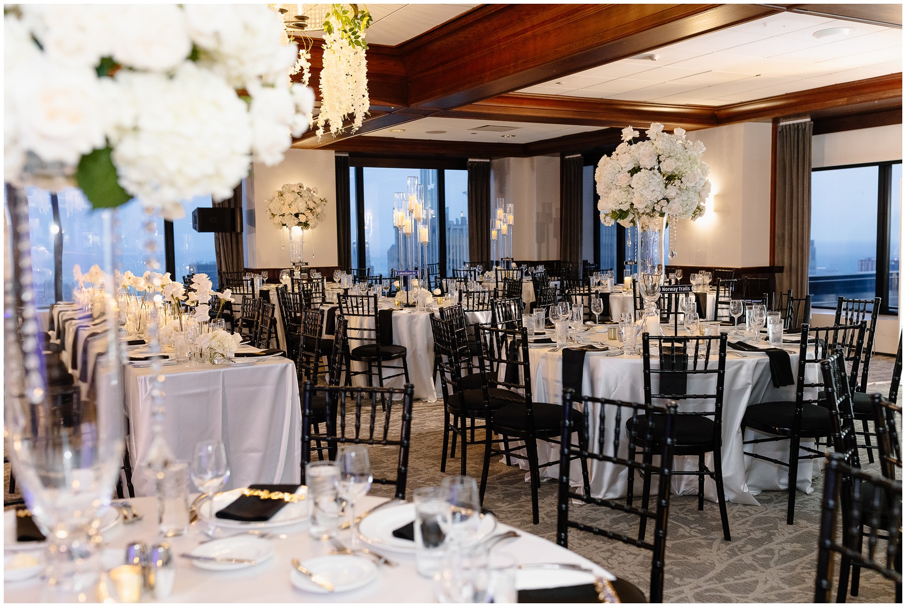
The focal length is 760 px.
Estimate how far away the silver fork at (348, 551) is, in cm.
175.2
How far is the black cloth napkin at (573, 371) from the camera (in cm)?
452.3
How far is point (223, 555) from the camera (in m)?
1.752
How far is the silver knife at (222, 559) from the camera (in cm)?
165.7
